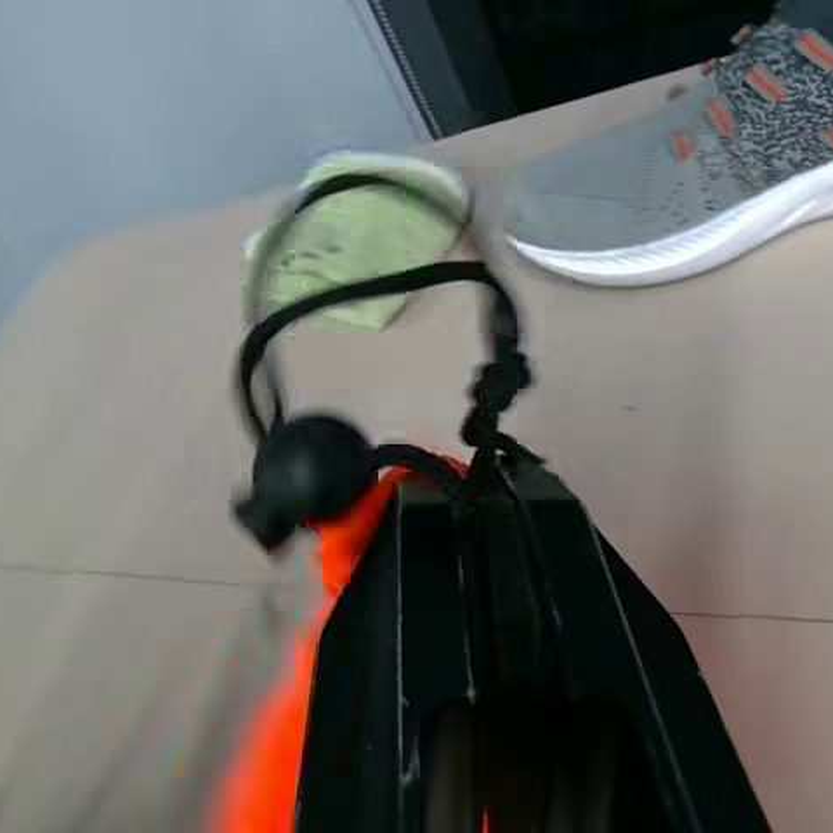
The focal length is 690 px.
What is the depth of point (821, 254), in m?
0.333
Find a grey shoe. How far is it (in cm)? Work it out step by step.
Location: (800, 129)
Opposite edges: (717, 61), (766, 241)
Apparent size = √((766 − 717)² + (241 − 61)²) = 187 px
Actual size ≈ 8.8 cm
Distance from the camera = focal length × actual size ÷ apparent size = 690 × 8.8 ÷ 187 = 32.5 cm
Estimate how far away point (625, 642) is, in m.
0.063
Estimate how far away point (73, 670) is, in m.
0.397
